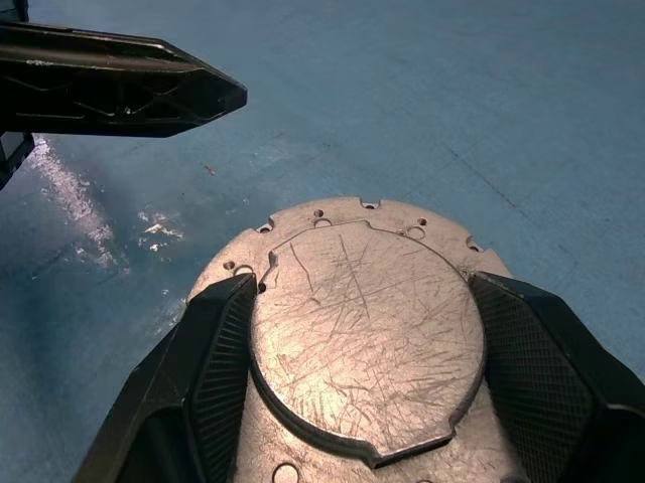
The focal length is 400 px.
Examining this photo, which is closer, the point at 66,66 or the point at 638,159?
the point at 66,66

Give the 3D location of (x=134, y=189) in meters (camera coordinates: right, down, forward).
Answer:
(-0.083, -0.024, 0.179)

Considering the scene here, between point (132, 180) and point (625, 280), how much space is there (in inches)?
8.30

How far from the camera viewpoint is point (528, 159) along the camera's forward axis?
0.193 metres

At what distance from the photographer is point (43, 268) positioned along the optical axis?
0.498 ft

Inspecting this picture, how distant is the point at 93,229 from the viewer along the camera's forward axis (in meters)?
0.164

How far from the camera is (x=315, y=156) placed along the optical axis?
19.5 cm

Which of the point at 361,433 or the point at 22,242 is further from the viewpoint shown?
the point at 22,242

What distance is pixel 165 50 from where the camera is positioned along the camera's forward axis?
106 millimetres

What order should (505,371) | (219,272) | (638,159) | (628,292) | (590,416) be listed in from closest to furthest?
(590,416)
(505,371)
(219,272)
(628,292)
(638,159)

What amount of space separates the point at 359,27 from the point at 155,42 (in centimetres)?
21.1

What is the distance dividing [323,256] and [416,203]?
0.084m

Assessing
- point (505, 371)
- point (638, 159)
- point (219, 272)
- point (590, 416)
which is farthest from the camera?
point (638, 159)

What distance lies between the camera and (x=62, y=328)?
0.446ft

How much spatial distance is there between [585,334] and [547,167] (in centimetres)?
14.5

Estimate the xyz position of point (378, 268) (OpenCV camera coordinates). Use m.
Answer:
(0.016, 0.007, 0.102)

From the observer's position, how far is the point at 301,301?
3.81 inches

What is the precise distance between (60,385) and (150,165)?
0.344ft

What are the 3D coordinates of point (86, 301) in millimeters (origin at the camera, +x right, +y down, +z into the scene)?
(-84, 22, 143)

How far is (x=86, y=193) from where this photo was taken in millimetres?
177

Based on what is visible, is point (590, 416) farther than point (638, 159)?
No

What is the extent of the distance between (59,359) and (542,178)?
21.0 cm

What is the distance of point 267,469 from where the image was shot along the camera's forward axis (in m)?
0.076
